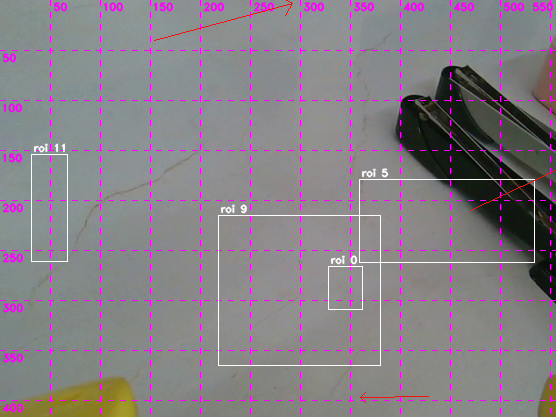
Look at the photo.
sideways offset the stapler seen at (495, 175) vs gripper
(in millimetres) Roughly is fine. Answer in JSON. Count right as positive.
{"right_mm": 96}
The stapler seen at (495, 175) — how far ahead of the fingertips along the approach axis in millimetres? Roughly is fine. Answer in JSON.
{"estimate_mm": 167}
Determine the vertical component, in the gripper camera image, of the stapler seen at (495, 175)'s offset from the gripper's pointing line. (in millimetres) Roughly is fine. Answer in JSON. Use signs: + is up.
{"up_mm": 6}
